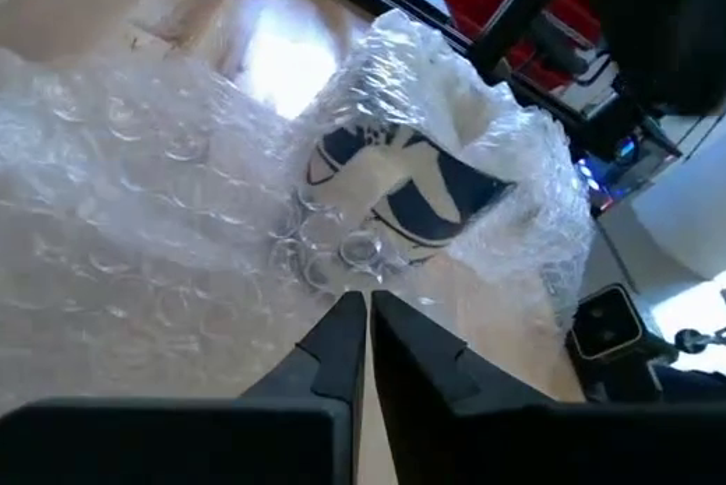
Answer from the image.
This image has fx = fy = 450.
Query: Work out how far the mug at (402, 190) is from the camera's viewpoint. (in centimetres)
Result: 18.1
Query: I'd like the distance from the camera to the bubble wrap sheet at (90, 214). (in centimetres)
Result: 19.9
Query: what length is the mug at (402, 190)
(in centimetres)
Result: 7.1
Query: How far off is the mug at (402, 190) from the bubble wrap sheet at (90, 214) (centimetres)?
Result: 13.6
